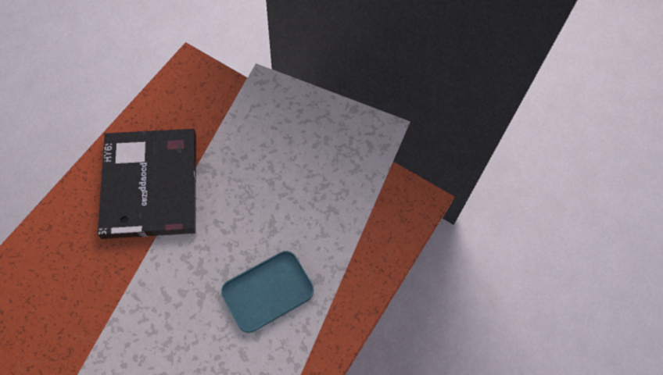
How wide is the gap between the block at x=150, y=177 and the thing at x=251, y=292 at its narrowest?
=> 90 millimeters
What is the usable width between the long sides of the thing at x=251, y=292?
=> 76 millimeters
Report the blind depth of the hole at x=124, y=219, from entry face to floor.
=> 6 millimeters
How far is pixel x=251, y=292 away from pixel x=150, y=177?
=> 228 millimeters
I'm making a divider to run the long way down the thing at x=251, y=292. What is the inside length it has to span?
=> 113 millimeters
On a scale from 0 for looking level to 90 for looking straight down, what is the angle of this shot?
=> 65°
